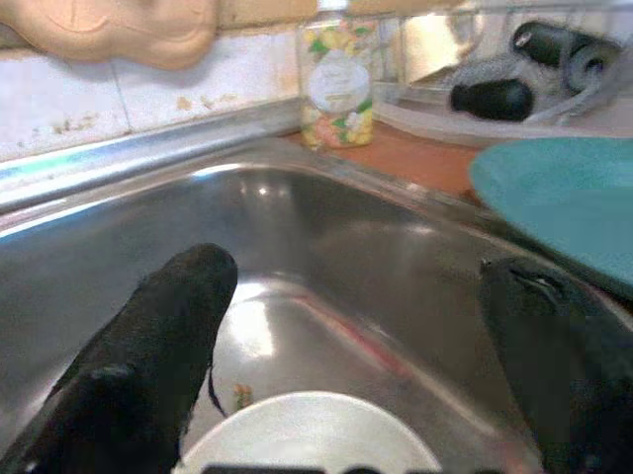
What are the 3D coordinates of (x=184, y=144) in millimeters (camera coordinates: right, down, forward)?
(-142, -98, 417)

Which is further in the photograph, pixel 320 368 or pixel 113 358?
pixel 320 368

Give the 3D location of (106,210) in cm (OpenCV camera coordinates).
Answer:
(-17.9, -2.3, 33.4)

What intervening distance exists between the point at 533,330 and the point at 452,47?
49.0 centimetres

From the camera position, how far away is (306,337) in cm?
40.2

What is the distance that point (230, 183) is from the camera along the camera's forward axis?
387 millimetres

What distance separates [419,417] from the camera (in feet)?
1.043

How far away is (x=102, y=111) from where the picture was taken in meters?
0.392

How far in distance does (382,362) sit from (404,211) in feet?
0.477

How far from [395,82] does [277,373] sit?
1.317ft

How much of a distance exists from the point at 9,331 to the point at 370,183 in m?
0.306

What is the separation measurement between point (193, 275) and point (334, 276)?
320 millimetres

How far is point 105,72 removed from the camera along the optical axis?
383 millimetres

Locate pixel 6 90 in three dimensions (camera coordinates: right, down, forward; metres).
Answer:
(-0.270, -0.128, 0.343)

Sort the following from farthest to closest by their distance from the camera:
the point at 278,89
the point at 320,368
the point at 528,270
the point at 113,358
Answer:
the point at 278,89
the point at 320,368
the point at 528,270
the point at 113,358

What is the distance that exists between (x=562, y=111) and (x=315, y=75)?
25.7cm

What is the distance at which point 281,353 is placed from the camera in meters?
0.389

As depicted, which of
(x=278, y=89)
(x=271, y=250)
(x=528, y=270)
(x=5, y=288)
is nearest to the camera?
(x=528, y=270)

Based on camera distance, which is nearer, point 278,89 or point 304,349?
point 304,349

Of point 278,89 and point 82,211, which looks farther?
point 278,89

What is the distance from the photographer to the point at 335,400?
28.2cm

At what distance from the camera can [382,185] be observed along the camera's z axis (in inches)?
13.11

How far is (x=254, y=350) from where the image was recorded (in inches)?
15.44
